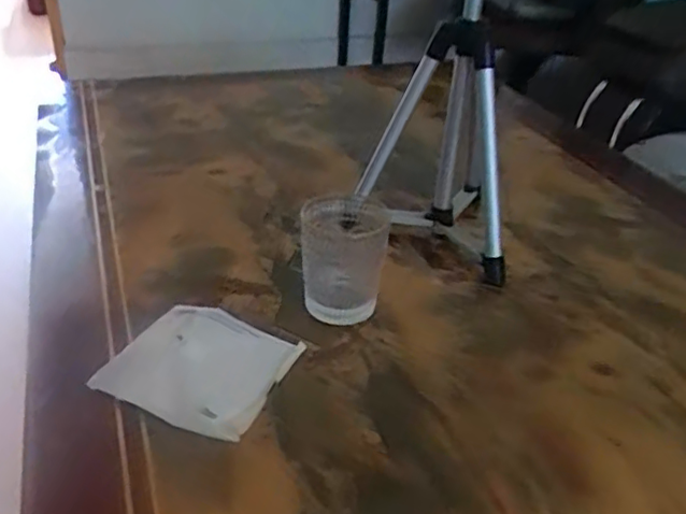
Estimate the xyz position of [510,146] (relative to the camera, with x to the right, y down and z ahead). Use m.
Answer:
(0.253, -0.166, 0.995)

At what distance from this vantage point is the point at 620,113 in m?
1.496

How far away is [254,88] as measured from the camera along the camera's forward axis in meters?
1.105

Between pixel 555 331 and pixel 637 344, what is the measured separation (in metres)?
0.070

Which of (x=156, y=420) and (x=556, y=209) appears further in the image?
(x=556, y=209)

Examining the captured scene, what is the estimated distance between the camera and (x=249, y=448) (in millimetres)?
468

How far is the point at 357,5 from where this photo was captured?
7.714 feet

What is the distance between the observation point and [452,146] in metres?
0.691

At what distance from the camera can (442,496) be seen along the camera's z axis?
1.448ft

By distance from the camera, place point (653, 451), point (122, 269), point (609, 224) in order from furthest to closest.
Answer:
point (609, 224) > point (122, 269) > point (653, 451)

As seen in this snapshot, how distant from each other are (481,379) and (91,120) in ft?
2.217

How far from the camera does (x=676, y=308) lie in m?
0.621

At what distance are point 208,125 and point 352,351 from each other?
1.771ft

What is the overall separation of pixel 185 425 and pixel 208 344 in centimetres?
5.9

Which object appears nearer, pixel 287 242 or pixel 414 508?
pixel 414 508

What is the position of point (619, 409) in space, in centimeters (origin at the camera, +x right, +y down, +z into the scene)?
(21.8, 12.0, 52.0)

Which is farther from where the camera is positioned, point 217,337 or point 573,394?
point 573,394

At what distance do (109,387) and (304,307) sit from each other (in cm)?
18.3

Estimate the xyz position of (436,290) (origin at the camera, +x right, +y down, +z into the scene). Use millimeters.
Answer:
(91, 33, 646)

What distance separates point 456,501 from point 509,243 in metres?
0.330

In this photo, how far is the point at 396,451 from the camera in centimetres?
47.3

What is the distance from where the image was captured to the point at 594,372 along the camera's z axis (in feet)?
1.839

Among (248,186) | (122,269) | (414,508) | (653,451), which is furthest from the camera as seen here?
(248,186)
